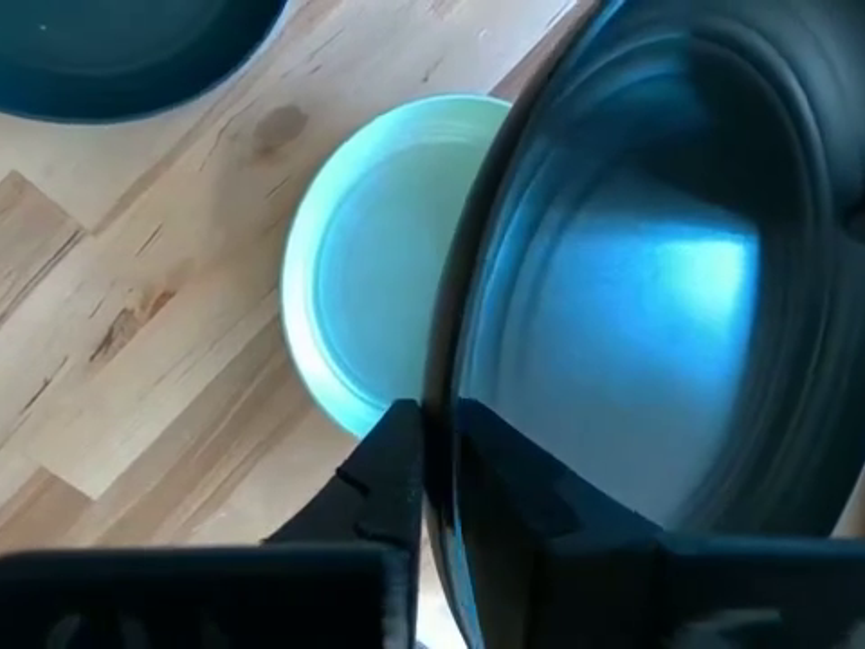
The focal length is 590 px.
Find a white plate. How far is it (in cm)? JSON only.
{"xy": [381, 208], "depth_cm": 31.7}
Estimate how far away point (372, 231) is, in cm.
31.8
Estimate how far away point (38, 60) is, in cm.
24.5
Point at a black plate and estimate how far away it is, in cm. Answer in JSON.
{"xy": [47, 60], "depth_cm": 24.7}
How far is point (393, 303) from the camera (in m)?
0.33
